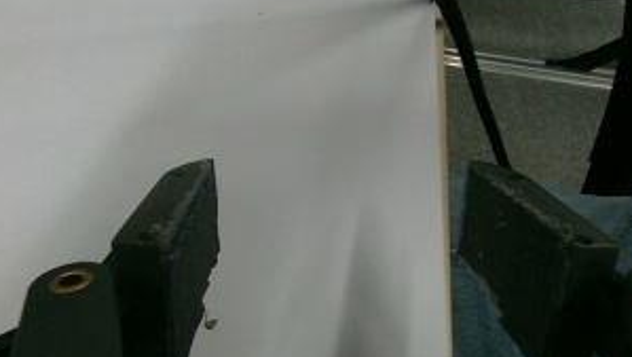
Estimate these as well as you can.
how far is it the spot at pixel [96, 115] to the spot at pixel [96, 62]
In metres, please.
The distance is about 0.041 metres.
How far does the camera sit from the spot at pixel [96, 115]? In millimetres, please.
Approximately 198 millimetres.
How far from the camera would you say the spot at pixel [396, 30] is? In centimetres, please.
It's 25.4 centimetres away.
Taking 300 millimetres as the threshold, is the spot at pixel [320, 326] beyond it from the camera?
No
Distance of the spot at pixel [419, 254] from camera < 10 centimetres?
No
